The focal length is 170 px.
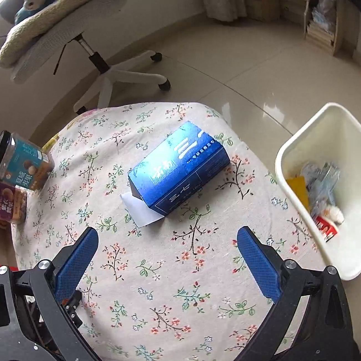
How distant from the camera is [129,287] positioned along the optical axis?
0.19 meters

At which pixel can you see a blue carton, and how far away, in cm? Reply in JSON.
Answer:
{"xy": [179, 169], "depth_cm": 18.6}

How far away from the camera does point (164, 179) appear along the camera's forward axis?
187 mm

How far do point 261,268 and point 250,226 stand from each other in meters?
0.11

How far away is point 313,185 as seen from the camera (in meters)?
0.30

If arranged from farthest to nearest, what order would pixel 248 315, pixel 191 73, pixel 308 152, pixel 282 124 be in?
pixel 191 73 > pixel 282 124 > pixel 308 152 > pixel 248 315

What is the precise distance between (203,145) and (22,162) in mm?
364

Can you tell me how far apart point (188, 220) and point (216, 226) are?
0.03 metres

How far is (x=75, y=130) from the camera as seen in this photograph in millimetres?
338

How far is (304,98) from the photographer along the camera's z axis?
1.612ft

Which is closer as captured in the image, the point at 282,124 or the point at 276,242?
the point at 276,242

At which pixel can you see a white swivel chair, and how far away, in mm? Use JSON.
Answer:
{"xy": [112, 72], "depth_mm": 627}

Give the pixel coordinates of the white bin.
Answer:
(332,107)

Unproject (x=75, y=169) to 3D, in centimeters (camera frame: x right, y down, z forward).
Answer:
(-20.6, -2.3, 29.2)

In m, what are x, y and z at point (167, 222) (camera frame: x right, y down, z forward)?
(-0.016, 0.053, 0.211)

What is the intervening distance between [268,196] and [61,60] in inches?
49.28

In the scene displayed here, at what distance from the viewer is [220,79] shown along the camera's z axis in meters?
0.62

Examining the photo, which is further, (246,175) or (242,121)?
(242,121)

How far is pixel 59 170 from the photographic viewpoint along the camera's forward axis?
0.30 m

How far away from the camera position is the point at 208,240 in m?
0.19
